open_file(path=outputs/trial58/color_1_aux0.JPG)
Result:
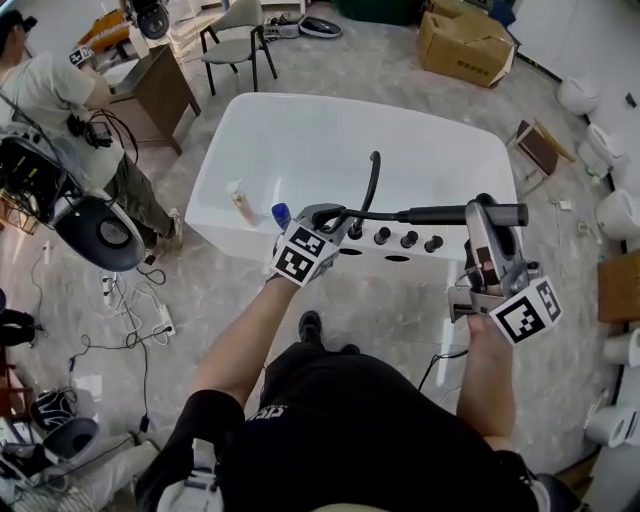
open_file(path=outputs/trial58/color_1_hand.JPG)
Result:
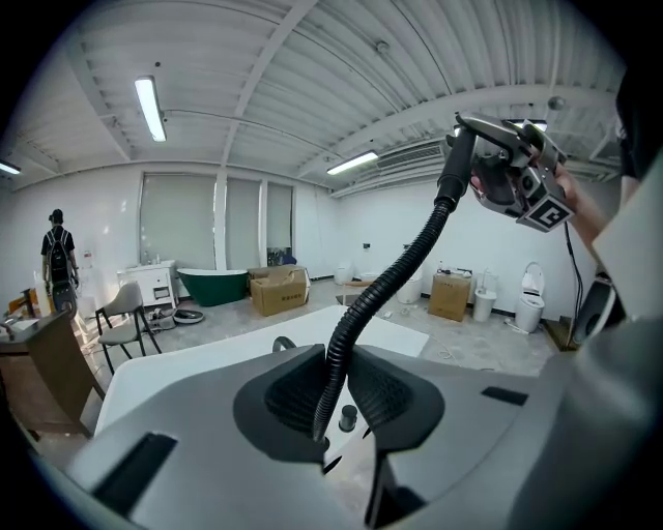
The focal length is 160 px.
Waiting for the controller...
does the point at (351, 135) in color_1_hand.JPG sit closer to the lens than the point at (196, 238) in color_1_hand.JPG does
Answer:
Yes.
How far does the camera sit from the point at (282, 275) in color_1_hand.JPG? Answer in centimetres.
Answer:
250
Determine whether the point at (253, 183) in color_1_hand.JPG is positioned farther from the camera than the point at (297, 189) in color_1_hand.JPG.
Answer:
No.
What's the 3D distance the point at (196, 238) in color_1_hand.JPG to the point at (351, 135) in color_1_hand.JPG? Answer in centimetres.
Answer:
350
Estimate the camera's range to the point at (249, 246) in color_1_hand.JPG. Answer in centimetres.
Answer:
338
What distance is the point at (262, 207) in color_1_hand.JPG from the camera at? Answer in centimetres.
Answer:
338
